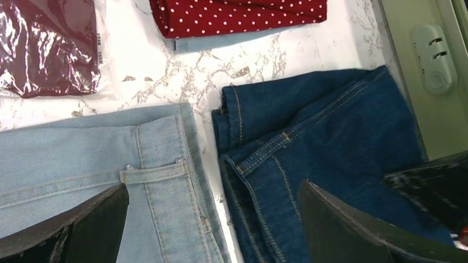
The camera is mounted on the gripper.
[request] To blur out the part of the dark jeans at pixel (336, 130) for privacy, which half of the image should I blur, left or right?
A. left
B. right
[reply] B
[request] Which direction, left or right, would a camera pan that heads away from the dark jeans at pixel (336, 130)?
A. right
B. left
[reply] B
[request] Where would you grab the maroon garment at pixel (25, 15), its right or left side, to pull it in toward the middle of the image?
A. left
B. right
[reply] B
